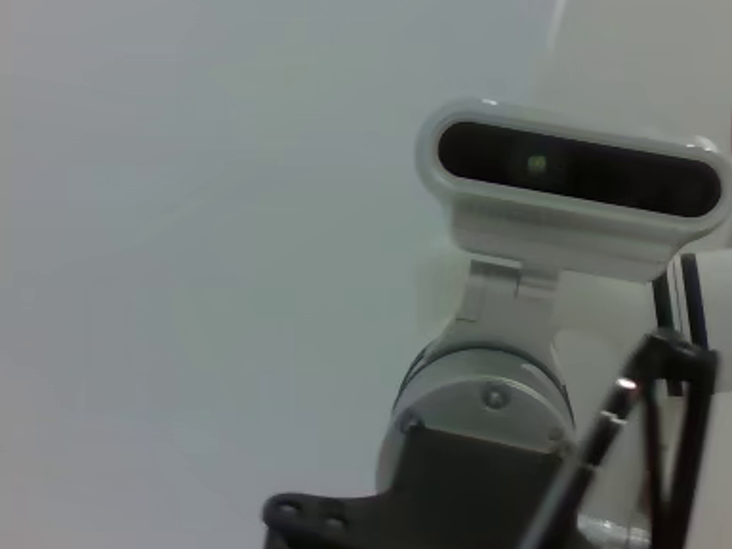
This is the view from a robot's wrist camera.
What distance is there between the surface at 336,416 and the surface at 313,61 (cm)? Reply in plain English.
distance from the surface at 336,416 to the surface at 313,61 is roughly 23.4 centimeters
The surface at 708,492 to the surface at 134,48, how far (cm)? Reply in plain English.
The surface at 134,48 lies at a distance from the surface at 708,492 of about 126.0 centimeters.
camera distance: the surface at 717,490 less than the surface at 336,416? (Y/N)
N
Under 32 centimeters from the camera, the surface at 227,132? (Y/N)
N
